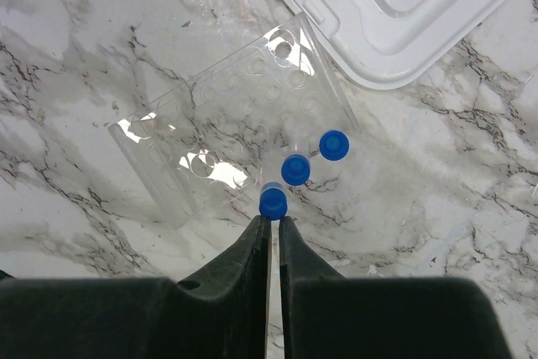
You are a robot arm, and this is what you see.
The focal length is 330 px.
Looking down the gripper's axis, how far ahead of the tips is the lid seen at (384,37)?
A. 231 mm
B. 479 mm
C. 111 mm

C.

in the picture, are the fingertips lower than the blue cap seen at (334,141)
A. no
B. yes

B.

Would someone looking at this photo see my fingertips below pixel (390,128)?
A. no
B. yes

B.

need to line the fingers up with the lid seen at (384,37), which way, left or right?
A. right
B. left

A.

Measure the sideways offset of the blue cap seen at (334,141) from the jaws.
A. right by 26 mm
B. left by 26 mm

A.

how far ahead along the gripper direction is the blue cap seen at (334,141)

22 mm

